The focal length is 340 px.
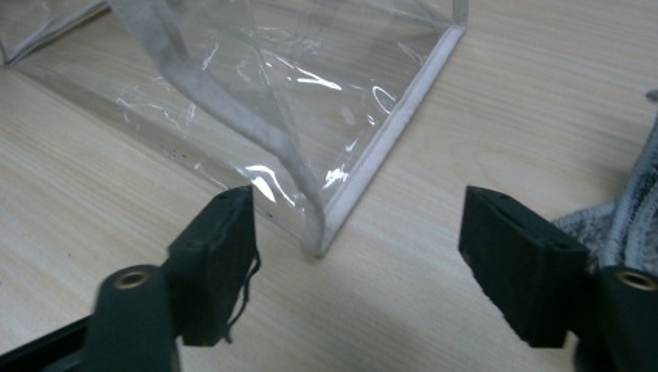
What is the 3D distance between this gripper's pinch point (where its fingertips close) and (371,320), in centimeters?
4.8

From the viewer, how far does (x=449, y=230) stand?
15.1cm

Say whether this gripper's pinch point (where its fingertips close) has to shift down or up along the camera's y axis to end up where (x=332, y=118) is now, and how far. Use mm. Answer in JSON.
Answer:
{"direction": "up", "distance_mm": 44}

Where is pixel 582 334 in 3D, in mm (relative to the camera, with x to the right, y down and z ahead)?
(48, 28, 64)

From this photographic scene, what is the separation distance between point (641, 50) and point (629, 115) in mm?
76

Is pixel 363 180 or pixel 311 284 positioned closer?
pixel 311 284

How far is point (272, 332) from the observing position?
4.95 inches

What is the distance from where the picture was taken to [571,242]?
0.066 metres

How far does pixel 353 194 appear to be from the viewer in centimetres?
16.1

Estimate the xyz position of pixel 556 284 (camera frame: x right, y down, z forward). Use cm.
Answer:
(4.5, 1.9, 6.6)

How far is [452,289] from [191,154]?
14.0 centimetres

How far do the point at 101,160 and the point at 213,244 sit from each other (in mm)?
143

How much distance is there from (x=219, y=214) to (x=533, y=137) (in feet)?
0.577

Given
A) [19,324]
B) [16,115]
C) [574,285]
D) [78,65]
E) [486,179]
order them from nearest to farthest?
1. [574,285]
2. [19,324]
3. [486,179]
4. [16,115]
5. [78,65]

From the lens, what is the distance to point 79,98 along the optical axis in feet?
0.652

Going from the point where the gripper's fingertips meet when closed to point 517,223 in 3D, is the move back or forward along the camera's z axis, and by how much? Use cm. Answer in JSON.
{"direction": "back", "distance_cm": 3.8}

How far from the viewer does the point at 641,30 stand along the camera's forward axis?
0.801 feet

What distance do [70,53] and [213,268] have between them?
24.2 centimetres

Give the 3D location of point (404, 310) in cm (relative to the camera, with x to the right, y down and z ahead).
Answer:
(2.9, 4.9, 13.1)

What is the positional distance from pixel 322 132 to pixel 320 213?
51mm

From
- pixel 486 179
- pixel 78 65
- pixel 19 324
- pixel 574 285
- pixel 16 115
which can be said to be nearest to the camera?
pixel 574 285

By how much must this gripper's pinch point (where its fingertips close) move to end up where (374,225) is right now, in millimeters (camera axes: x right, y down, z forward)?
(12, 11, 40)

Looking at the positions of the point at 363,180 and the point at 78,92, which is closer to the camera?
the point at 363,180

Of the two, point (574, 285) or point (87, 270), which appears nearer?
point (574, 285)

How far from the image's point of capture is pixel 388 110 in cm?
19.4

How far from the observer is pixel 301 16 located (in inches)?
9.96

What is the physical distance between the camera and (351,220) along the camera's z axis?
0.154 metres
